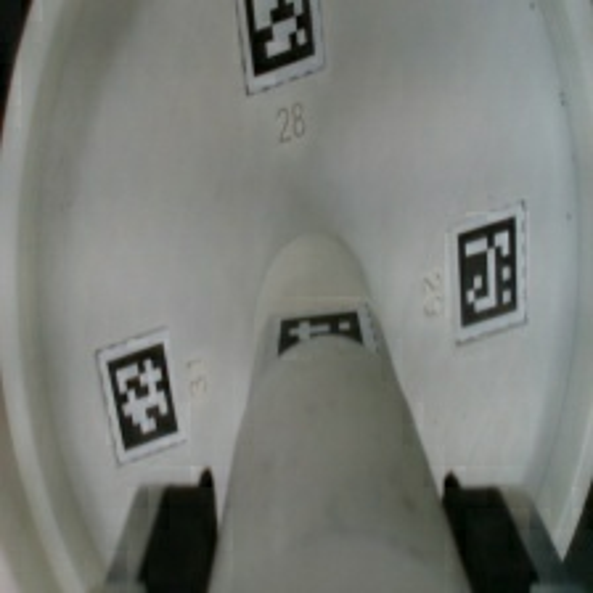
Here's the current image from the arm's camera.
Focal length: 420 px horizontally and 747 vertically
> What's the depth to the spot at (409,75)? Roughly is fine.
around 137 millimeters
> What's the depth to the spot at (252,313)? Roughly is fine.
around 148 millimeters
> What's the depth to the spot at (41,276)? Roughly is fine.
around 141 millimeters
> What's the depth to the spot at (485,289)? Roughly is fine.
around 150 millimeters
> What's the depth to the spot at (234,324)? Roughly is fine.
around 148 millimeters
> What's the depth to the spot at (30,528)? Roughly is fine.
around 144 millimeters
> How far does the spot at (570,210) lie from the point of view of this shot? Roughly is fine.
around 146 millimeters
